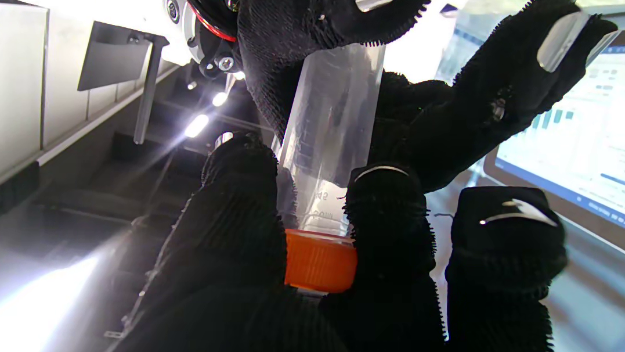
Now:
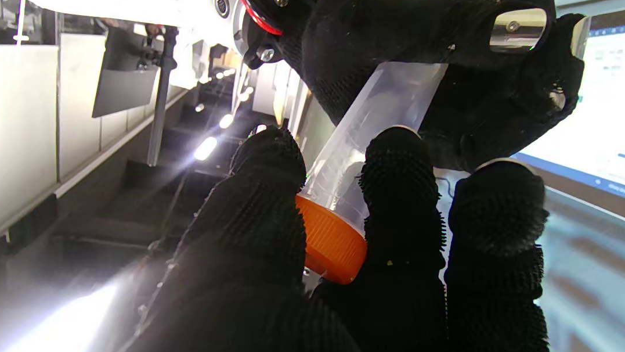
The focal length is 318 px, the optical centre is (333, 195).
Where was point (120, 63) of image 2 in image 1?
[110, 35]
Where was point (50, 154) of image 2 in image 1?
[34, 119]
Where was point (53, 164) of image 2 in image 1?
[37, 130]
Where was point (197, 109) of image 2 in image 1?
[189, 87]
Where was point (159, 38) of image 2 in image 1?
hidden
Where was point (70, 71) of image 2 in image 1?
[59, 34]
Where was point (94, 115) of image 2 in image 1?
[80, 88]
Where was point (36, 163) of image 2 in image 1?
[19, 128]
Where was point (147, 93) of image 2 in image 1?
[136, 68]
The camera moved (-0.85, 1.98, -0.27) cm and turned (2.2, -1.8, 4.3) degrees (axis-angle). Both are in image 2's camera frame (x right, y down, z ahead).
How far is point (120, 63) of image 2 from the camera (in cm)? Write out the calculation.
Same point in image 1: (110, 35)
Lens distortion: small
Without the rotation = (110, 35) rotated by (-2.2, 1.8, -4.3) degrees = (118, 69)
Shift in y = 69 - 63 = 6 px, too small to triangulate
Depth ~ 96.4 cm
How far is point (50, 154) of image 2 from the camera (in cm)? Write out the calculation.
Same point in image 1: (34, 119)
Lens distortion: small
Without the rotation = (34, 119) rotated by (-2.2, 1.8, -4.3) degrees = (50, 155)
Shift in y = 155 - 154 = 1 px, too small to triangulate
Depth ~ 306.6 cm
